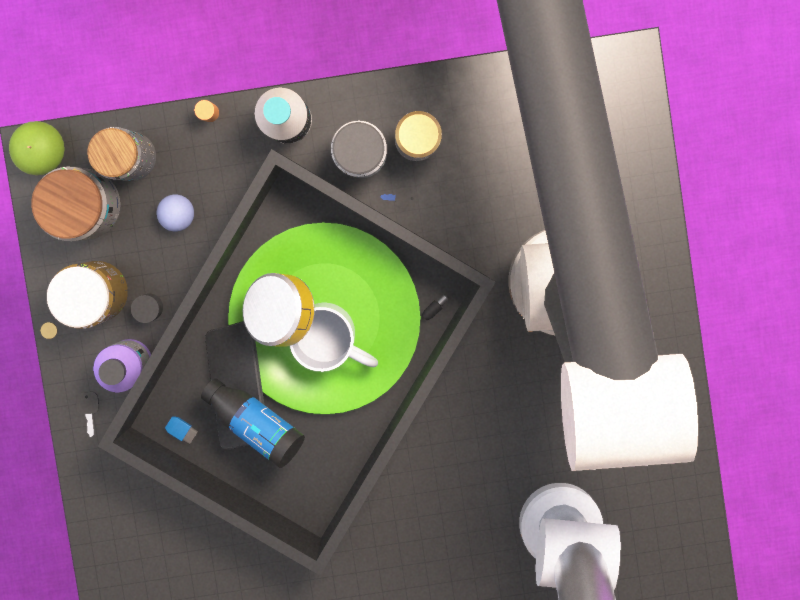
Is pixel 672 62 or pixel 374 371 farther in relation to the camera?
pixel 672 62

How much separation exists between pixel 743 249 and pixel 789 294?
12.2cm

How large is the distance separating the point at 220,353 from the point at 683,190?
122.9 cm

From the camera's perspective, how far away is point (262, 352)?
5.792 feet

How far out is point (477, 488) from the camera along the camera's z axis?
179.2 cm

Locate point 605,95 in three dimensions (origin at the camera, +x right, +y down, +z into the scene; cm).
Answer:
(25.3, -25.2, 176.1)

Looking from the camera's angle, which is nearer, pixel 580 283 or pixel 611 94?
pixel 580 283

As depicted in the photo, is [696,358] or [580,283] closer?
[580,283]

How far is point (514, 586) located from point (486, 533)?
76 millimetres

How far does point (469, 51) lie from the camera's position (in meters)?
2.667

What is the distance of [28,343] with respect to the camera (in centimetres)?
269.7

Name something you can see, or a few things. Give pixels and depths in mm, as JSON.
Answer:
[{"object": "plug", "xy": [181, 430], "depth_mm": 1773}, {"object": "bottle", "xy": [254, 422], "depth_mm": 1667}]

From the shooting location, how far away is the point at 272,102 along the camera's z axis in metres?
1.587

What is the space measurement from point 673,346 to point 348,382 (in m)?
0.407

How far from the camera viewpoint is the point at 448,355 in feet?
5.448

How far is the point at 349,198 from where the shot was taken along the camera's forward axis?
164.8 centimetres

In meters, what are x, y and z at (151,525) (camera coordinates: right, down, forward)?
(-0.311, 0.282, 1.792)

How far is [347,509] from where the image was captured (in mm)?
1671
